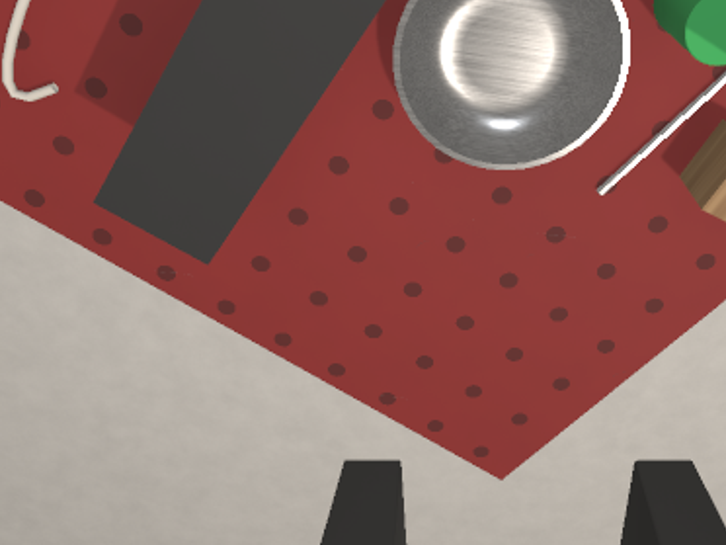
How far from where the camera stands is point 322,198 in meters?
0.367

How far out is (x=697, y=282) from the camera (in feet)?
1.230

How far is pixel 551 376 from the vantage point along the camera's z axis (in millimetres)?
423

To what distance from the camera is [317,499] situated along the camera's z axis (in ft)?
5.687

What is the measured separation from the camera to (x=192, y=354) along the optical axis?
59.14 inches

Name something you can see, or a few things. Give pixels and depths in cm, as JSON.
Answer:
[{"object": "bowl", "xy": [512, 53], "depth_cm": 30.9}, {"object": "cylinder", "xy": [709, 14], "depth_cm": 25.1}, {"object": "block", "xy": [248, 71], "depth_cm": 25.9}]

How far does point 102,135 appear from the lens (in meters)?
0.359

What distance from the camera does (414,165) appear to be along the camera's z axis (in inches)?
13.82

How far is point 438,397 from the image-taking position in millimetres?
441

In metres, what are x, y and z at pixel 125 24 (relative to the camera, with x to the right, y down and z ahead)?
(-0.109, -0.115, 0.325)
